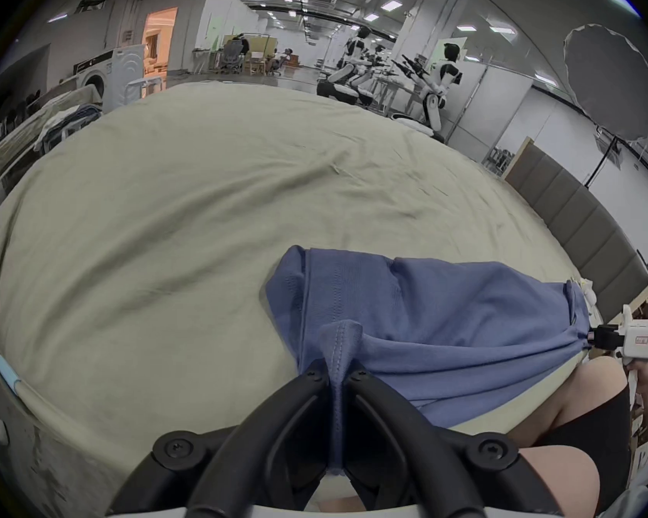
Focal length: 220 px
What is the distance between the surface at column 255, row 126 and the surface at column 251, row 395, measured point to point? 0.406 meters
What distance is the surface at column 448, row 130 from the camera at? 2.876 meters
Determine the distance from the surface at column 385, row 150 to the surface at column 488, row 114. 3.185 meters
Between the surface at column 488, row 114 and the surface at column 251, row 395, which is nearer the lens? the surface at column 251, row 395
